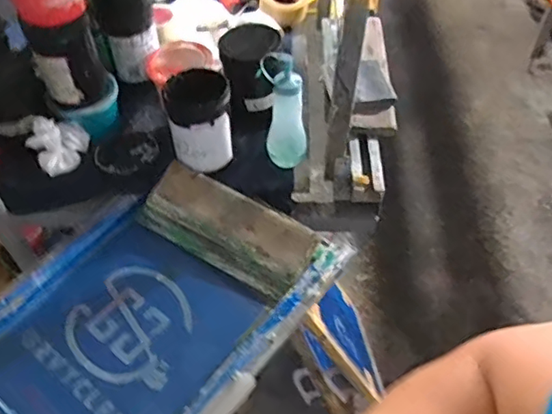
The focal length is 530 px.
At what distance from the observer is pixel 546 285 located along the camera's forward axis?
1.733m

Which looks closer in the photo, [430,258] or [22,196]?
[22,196]

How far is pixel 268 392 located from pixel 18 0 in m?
1.101

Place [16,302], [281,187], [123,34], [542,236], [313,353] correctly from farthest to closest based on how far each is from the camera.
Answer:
[542,236] → [313,353] → [123,34] → [281,187] → [16,302]

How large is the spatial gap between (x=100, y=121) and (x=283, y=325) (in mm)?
544

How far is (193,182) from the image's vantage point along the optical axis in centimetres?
91.1

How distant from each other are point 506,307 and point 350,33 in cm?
128.6

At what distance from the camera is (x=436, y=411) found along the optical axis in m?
0.298

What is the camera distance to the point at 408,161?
211.2 cm

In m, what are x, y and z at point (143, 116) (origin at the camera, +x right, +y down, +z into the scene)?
(-0.267, -0.181, 1.069)

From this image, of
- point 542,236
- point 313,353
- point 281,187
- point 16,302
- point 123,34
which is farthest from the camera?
point 542,236

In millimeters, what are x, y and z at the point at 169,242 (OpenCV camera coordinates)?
(-185, 62, 905)

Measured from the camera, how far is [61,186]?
97.1cm

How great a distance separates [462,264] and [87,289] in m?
1.384

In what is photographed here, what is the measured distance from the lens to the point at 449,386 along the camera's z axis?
31.1 centimetres

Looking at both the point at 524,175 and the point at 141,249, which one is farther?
the point at 524,175

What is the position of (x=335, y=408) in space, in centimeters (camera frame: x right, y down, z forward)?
(15.4, 52.3, 134.9)

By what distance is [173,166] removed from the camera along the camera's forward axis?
3.005ft

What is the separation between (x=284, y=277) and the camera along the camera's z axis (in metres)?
0.837

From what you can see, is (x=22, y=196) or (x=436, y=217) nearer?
(x=22, y=196)

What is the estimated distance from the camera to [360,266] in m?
1.802

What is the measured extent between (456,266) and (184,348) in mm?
1299

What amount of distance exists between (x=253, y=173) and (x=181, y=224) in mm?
170
